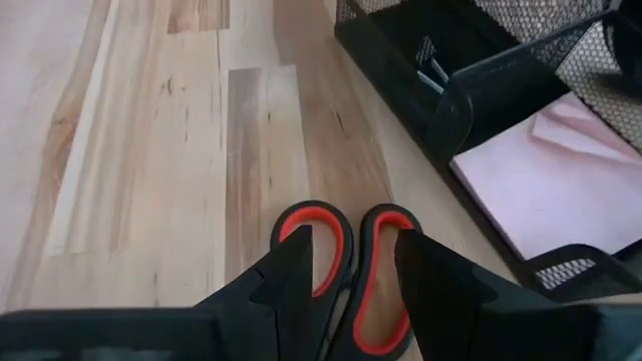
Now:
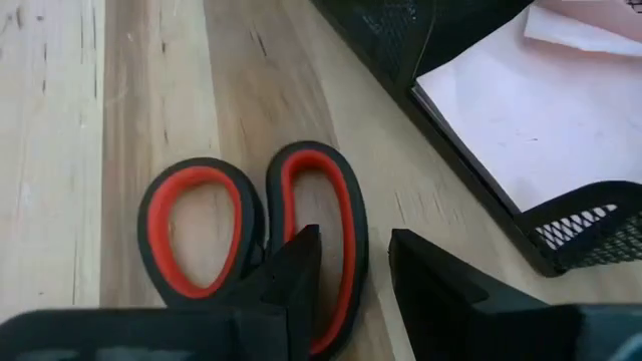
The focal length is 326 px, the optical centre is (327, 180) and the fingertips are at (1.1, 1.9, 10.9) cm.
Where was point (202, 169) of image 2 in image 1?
[315, 210]
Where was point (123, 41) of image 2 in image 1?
[240, 109]
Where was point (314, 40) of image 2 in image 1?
[378, 120]
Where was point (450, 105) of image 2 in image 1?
[479, 179]
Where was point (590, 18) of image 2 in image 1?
[579, 128]
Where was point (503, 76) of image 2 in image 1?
[517, 162]
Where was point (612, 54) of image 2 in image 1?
[593, 155]
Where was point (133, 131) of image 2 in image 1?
[248, 175]
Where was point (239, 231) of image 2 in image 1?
[339, 259]
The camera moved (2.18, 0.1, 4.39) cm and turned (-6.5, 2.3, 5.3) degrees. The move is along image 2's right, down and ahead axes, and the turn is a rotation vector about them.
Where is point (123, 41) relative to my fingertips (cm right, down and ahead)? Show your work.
In image 1: (240, 109)
Lens distortion: small
With the camera's turn undone = (240, 109) rotated by (6.5, -2.3, -5.3) degrees = (215, 77)
Parallax in x = 215 − 123 = 92 px
Pixels from centre = 215 − 327 = -112 px
Depth = (focal length × move right − pixels from centre × move ahead) / parallax = (326 × 2.18 − (-112) × 4.39) / 92 = (710.68 − (-491.68)) / 92 = 1202.36 / 92 = 13.1 cm
Right of the camera ≈ -8.4 cm
Down from the camera ≈ -5.6 cm
Offset = (right, down, depth) − fingertips = (-8.4, -5.6, 13.1) − (1.1, 1.9, 10.9) = (-9.5, -7.5, 2.2) cm
If I closed now, would that point be between the fingertips? no
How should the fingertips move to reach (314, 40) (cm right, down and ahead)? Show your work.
In image 1: (378, 120)
Lens distortion: small
With the camera's turn undone = (378, 120) rotated by (6.5, -2.3, -5.3) degrees = (358, 77)
Parallax in x = 358 − 314 = 44 px
Pixels from centre = 358 − 327 = 31 px
Depth = (focal length × move right − pixels from centre × move ahead) / parallax = (326 × 2.18 − 31 × 4.39) / 44 = (710.68 − 136.09) / 44 = 574.59 / 44 = 13.1 cm
Right of the camera = (x − centre x) × depth / focal length = (314 − 327) × 13.1 / 326 = -0.5 cm
Down from the camera = (y − centre y) × depth / focal length = (40 − 180) × 13.1 / 326 = -5.6 cm
Offset = (right, down, depth) − fingertips = (-0.5, -5.6, 13.1) − (1.1, 1.9, 10.9) = (-1.6, -7.5, 2.2) cm
If I closed now, would that point be between the fingertips? no
